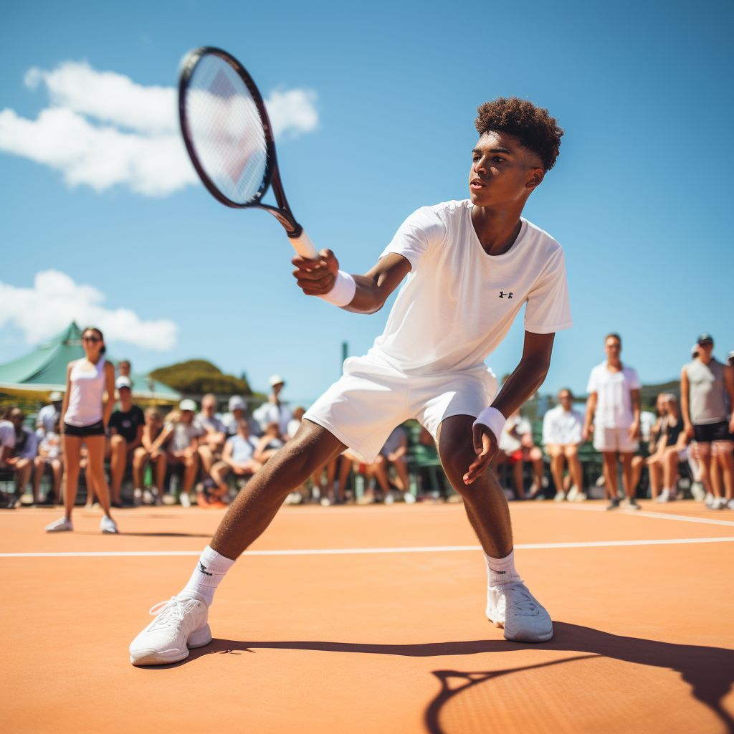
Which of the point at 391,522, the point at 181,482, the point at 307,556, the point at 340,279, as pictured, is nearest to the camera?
the point at 340,279

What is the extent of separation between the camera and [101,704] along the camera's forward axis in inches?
73.5

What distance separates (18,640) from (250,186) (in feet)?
6.23

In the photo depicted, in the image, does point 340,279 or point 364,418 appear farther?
point 364,418

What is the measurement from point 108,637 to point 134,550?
228cm

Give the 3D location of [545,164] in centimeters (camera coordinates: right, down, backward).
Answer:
(75, -85, -276)

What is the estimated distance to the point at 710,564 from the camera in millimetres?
3953

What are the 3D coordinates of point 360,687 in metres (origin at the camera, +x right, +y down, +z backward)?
(-0.02, 0.98, -2.00)

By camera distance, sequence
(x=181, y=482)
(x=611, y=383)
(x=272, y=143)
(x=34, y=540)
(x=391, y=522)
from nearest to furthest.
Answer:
1. (x=272, y=143)
2. (x=34, y=540)
3. (x=391, y=522)
4. (x=611, y=383)
5. (x=181, y=482)

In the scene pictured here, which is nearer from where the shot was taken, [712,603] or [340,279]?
[340,279]

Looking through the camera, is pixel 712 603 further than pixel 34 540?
No

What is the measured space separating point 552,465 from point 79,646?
8859 mm

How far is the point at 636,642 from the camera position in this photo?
2.43m

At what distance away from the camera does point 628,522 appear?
625 centimetres

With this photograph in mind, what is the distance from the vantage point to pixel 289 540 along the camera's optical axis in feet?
17.4

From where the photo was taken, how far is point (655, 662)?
2.19 m

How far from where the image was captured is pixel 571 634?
2.55 metres

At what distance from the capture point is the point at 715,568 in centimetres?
382

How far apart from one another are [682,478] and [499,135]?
936 cm

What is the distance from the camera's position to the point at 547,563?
13.4ft

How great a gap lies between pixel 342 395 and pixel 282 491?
0.44 m

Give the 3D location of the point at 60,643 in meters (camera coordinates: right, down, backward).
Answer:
(-1.14, 1.03, -2.43)

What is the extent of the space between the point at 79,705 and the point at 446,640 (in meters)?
1.29
